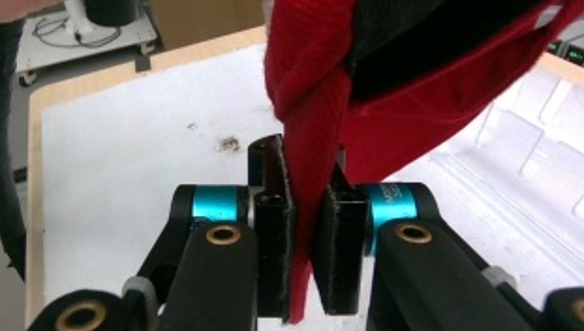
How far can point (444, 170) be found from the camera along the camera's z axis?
0.347 metres

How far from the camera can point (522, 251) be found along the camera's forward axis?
28.7 centimetres

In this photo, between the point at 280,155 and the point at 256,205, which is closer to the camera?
the point at 256,205

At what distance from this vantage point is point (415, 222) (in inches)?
3.04

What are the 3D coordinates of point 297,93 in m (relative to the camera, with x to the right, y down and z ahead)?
(0.001, -0.014, 0.080)

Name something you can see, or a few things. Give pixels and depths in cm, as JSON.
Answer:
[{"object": "red garment", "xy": [322, 70], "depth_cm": 7.5}]

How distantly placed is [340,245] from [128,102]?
416mm

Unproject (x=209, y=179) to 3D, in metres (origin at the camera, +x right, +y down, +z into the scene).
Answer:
(-0.071, 0.012, 0.344)

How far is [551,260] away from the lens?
0.922 feet

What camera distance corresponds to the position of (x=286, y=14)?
0.235ft

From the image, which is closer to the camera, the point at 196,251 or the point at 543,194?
the point at 196,251

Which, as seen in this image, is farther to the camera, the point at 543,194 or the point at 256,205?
the point at 543,194

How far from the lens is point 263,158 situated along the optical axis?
108 mm

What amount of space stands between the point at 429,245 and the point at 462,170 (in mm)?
298

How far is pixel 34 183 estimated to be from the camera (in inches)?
13.75

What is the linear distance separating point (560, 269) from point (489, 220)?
4.9 centimetres

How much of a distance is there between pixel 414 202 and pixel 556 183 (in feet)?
0.970

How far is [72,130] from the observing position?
1.337ft
